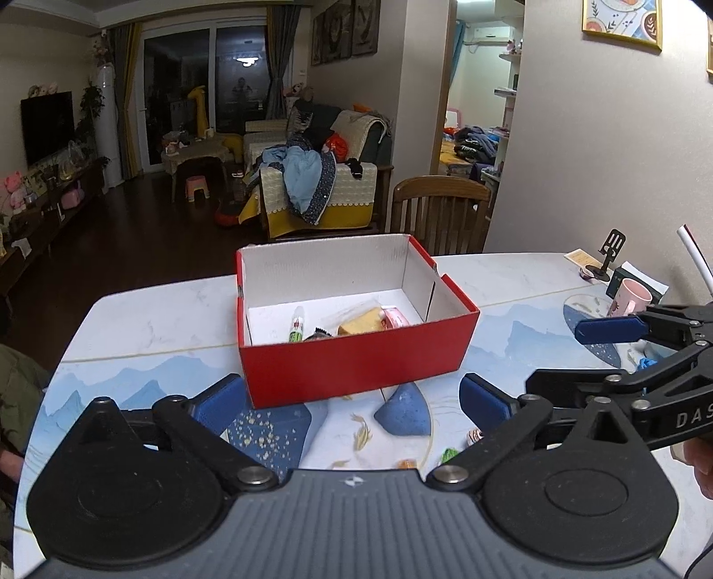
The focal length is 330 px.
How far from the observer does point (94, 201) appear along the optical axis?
303.9cm

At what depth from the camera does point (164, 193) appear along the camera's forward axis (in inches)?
123.11

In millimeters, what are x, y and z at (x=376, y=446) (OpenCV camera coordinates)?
(27, 169, 348)

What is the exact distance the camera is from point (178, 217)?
2.605 metres

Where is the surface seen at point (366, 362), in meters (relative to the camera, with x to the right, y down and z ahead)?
(0.015, 0.074, 0.370)

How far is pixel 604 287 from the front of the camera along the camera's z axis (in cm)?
67.8

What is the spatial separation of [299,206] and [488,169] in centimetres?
221.9

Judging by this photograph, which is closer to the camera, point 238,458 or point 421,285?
point 238,458

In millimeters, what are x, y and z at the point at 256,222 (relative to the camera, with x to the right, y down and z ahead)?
(-750, -572, 2473)

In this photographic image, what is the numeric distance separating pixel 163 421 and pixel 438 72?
231.8 centimetres

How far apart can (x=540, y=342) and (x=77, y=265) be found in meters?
2.820

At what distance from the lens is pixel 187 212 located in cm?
268.5

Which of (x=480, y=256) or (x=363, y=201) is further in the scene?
(x=363, y=201)

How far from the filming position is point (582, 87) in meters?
0.697

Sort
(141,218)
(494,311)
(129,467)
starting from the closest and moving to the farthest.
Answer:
(129,467) → (494,311) → (141,218)

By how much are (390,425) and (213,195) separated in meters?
3.247

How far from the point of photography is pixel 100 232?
2.353m

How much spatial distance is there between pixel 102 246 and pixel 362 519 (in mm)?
2958

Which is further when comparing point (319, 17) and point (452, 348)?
point (319, 17)

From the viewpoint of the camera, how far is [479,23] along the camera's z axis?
3421 mm

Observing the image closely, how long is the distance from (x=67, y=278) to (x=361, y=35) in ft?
9.510

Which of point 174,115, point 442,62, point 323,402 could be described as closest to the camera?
point 323,402

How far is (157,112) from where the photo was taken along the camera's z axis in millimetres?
3497
